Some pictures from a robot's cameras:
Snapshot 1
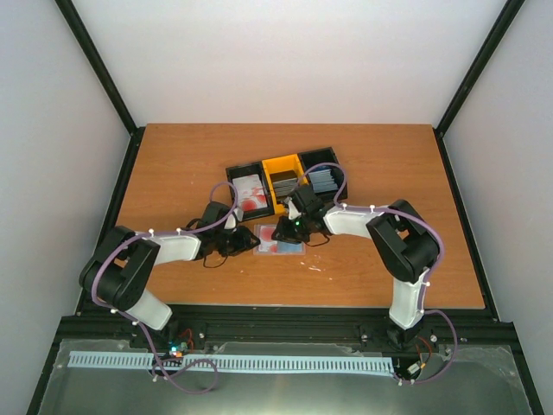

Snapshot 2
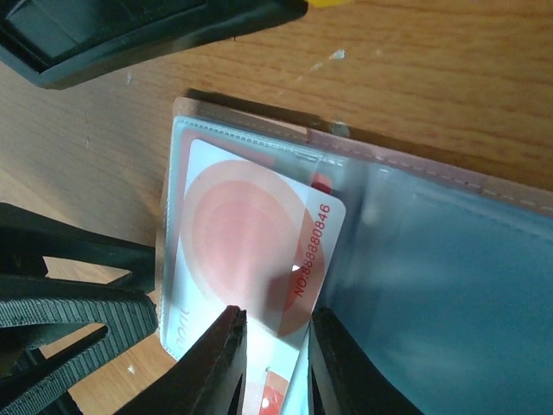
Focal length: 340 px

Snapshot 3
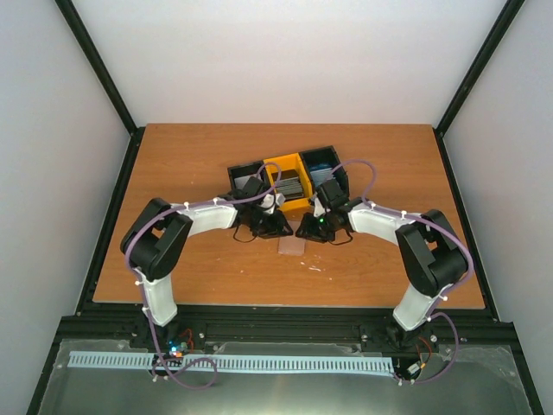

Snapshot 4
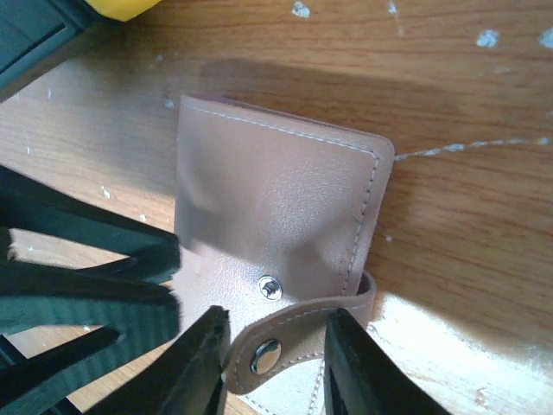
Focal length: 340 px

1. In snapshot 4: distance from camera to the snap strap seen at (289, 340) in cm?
8.8 cm
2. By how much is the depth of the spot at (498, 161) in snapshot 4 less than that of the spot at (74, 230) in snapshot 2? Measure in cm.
5.8 cm
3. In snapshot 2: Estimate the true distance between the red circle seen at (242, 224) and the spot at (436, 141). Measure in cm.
5.4 cm
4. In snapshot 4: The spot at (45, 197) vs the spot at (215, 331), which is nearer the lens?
the spot at (215, 331)
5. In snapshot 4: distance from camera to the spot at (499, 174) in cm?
8.3 cm
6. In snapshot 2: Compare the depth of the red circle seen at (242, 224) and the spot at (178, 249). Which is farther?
the spot at (178, 249)
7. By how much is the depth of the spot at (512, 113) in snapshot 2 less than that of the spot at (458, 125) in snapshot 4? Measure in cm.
2.1 cm
